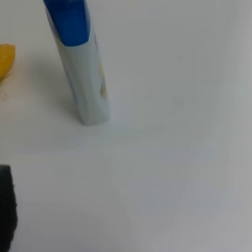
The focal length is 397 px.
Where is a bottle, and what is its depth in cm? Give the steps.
Location: (75, 46)
Edge pixels: (58, 50), (96, 40)
Apparent span = sqrt((96 - 58)^2 + (50 - 40)^2) = 39 px
Actual span: about 3.2 cm
Depth = focal length * actual span / apparent span = 397 * 3.2 / 39 = 32.6 cm
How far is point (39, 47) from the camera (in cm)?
49.2
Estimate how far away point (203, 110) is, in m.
0.437
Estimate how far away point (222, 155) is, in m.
0.404
